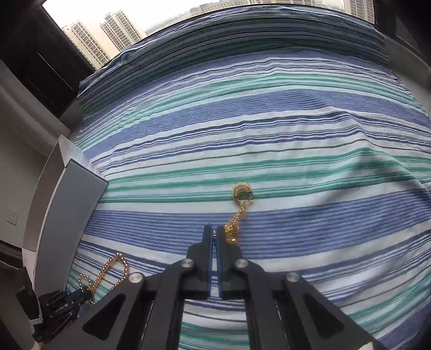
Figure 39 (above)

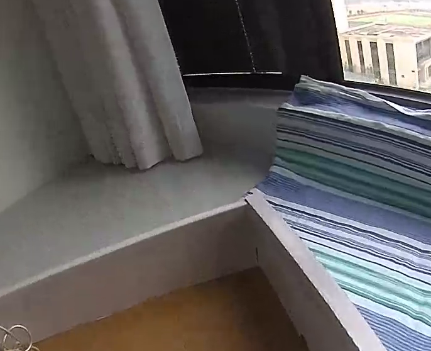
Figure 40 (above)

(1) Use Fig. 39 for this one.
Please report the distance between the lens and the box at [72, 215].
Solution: Approx. 9.2 in.
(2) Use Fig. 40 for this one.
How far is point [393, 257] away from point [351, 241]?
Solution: Approx. 2.6 in.
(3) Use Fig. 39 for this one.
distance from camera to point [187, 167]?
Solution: Approx. 9.3 in.
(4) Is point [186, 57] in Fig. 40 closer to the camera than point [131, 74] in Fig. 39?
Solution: Nope.
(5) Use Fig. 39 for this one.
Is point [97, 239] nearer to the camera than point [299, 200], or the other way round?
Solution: Point [299, 200].
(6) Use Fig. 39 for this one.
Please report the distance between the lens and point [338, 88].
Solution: Approx. 8.0 in.
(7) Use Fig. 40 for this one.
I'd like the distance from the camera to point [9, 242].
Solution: Approx. 29.9 in.
